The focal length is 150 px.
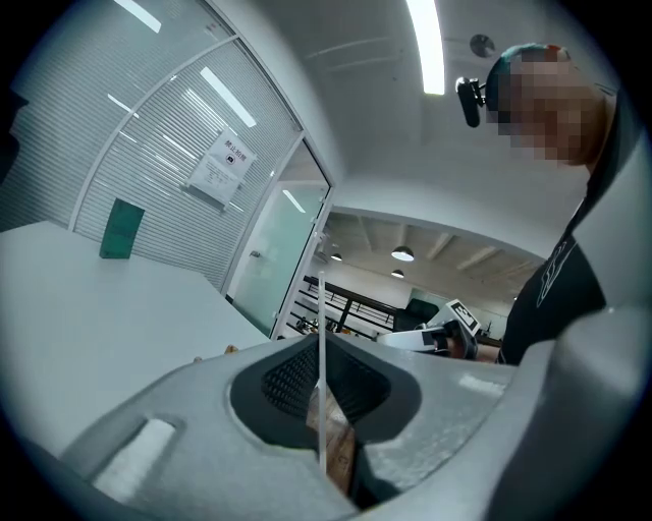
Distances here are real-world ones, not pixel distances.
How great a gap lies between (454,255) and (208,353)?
6938 millimetres

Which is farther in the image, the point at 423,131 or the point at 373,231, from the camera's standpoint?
the point at 373,231

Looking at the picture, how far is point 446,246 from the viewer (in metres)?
4.52

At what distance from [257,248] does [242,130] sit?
5.812ft

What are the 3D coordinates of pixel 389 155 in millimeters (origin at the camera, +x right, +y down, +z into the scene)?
(1146, -1778, 2205)

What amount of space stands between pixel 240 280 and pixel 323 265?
4444 millimetres

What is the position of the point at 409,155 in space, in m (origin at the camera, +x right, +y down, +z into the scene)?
(1.452, -1.749, 2.087)

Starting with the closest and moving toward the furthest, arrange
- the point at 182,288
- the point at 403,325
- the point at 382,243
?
the point at 182,288 → the point at 403,325 → the point at 382,243

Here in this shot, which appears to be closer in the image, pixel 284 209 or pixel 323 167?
pixel 323 167

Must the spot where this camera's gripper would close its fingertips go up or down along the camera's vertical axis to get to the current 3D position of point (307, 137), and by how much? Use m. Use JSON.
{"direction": "up", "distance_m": 1.374}

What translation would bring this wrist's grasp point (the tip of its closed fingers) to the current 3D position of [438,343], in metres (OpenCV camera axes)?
(0.144, 0.057, 0.049)

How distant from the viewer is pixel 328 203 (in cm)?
218.8

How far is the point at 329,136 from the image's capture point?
1.72m

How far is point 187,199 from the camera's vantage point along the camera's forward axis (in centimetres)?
74.5

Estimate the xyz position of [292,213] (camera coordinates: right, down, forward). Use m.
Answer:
(-0.453, -0.712, 2.292)

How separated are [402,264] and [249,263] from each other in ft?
19.97

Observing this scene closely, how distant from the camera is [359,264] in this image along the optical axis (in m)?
6.80

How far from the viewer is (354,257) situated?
6926mm

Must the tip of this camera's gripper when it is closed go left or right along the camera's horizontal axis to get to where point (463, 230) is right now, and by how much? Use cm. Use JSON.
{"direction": "right", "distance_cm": 178.6}

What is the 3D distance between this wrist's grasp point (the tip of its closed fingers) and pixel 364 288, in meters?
6.73

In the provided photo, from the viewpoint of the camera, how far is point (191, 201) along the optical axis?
767 mm

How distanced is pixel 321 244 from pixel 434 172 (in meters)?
4.44

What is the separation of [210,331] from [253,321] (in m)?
2.00

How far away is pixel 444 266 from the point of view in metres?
5.69

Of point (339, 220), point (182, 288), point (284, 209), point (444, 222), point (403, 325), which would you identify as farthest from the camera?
point (339, 220)

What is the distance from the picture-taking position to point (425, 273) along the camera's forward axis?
5.89m

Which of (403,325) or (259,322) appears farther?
(259,322)
